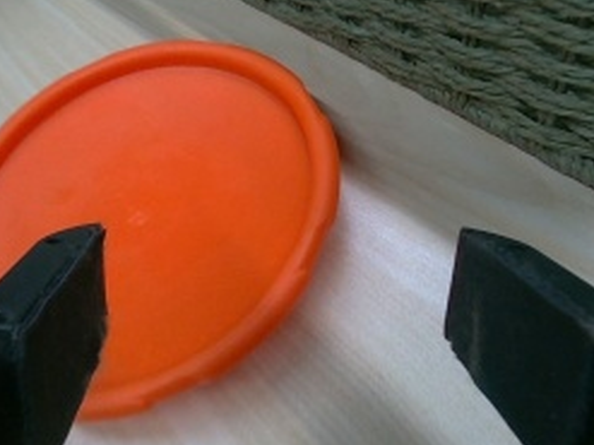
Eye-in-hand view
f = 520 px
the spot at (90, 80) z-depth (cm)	21.2
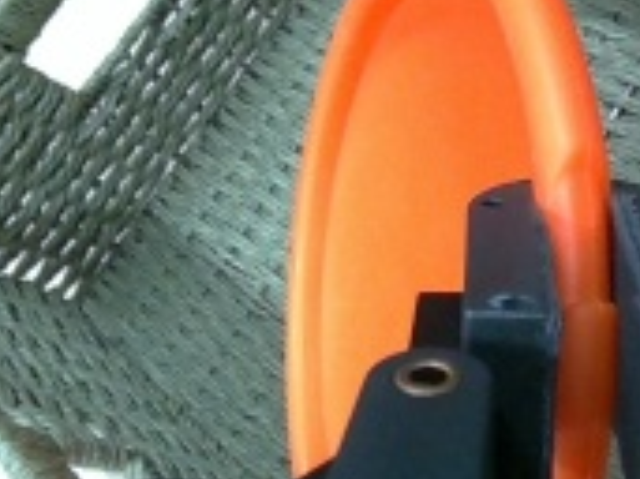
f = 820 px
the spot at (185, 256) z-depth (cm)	38.9
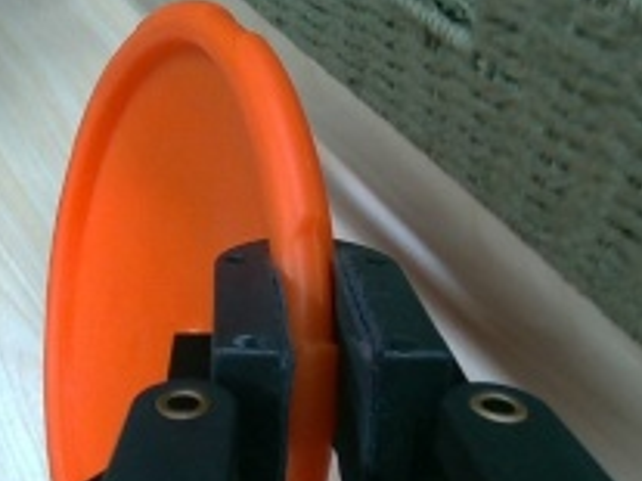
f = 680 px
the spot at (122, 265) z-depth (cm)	21.3
